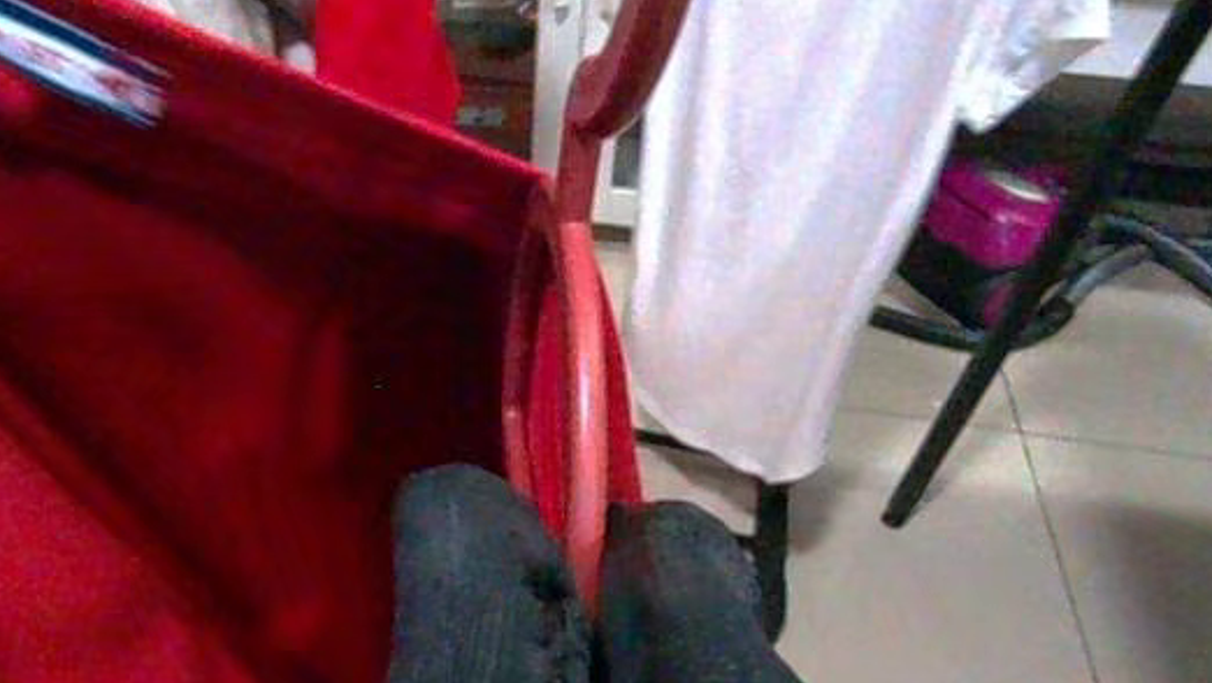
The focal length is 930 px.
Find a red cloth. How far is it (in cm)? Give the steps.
Location: (379, 40)
Edges: (316, 16), (435, 16)
Apparent size = 435 − 316 = 119 px
Physical size ≈ 8.2 cm
Distance from the camera = focal length × physical size ÷ apparent size = 930 × 8.2 ÷ 119 = 64.1 cm
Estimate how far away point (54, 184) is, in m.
0.148
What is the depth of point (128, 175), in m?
0.147
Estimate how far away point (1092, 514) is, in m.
1.096
